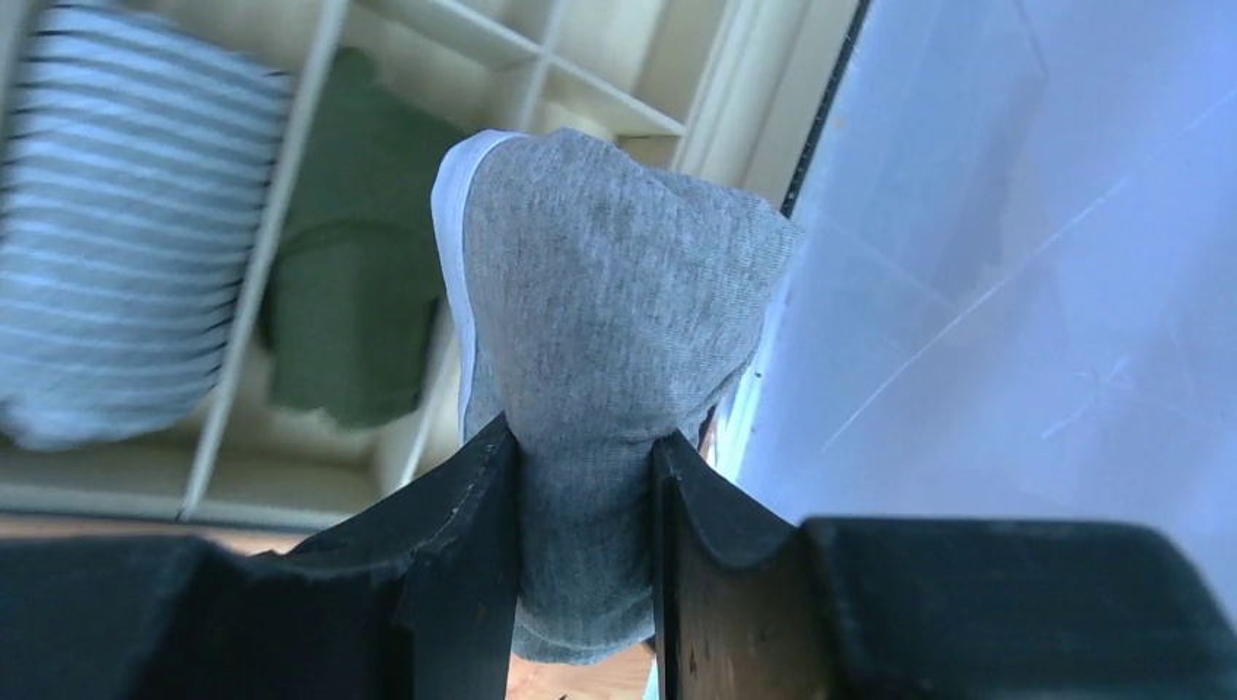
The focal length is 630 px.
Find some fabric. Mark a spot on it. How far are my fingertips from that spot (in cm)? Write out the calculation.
Where the fingertips would meet: pixel (587, 422), depth ≈ 14.9 cm
Fabric: pixel (353, 292), depth ≈ 17.5 cm
Ahead = object depth - fingertip depth = 17.5 - 14.9 = 2.6 cm
Right of the fingertips ≈ -6.7 cm
Down from the fingertips ≈ -3.3 cm
Total distance = √(ahead² + right² + down²) = √(2.6² + (-6.7)² + (-3.3)²) = 7.9 cm
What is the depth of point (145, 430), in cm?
15.9
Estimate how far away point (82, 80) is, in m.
0.141
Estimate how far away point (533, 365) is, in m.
0.118
